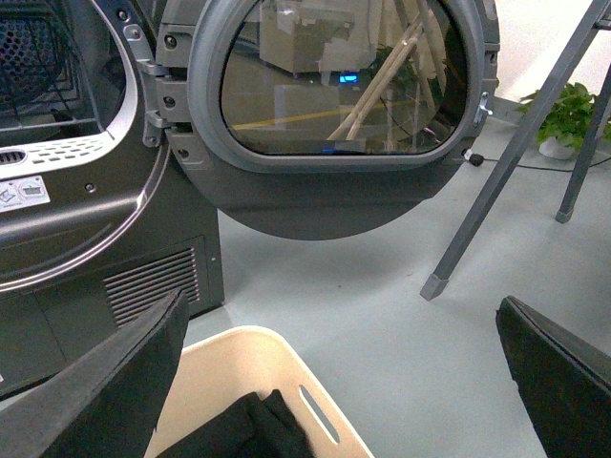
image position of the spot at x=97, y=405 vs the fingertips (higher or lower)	lower
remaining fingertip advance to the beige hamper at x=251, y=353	25.2 centimeters
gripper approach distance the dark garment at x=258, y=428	19.3 centimeters
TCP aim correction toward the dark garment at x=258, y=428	6.5 centimeters left / 35.5 centimeters down
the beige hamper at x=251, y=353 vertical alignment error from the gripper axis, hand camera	29.3 centimeters down
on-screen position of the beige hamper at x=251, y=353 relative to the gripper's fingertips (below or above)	below
